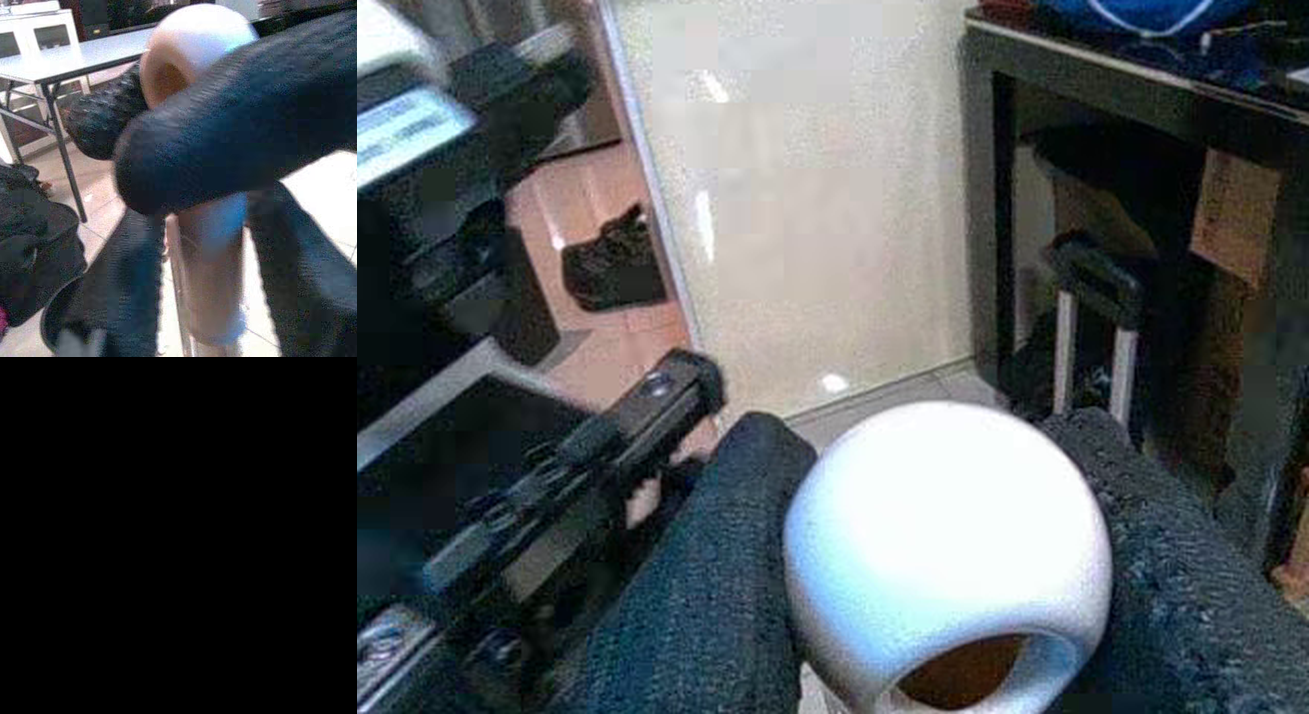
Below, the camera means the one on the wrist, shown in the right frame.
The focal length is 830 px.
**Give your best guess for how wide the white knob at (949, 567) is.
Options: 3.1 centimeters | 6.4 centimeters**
3.1 centimeters

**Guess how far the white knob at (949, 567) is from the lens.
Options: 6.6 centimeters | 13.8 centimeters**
6.6 centimeters

